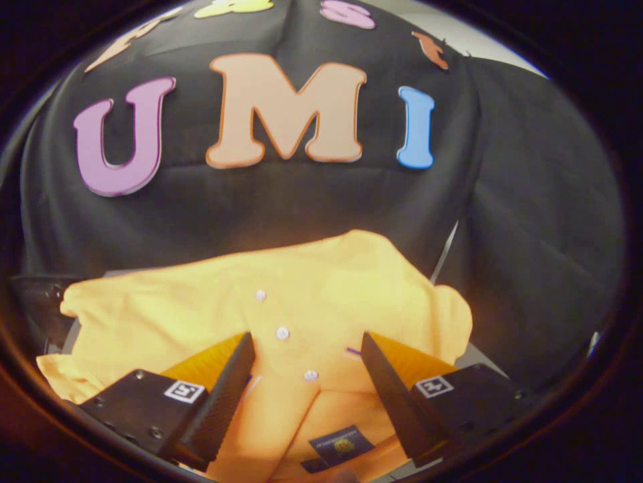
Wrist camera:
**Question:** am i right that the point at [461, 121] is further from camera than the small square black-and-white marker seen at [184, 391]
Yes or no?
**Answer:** Yes.

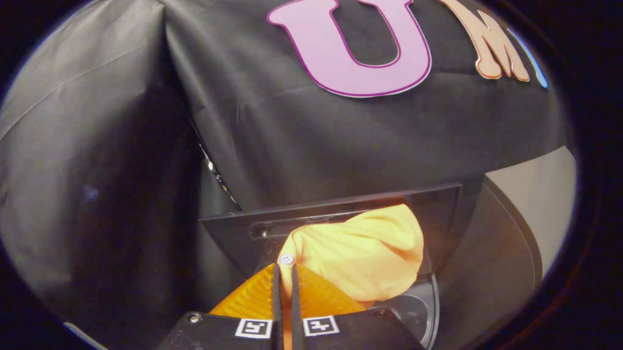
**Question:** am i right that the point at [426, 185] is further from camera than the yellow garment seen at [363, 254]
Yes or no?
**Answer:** Yes.

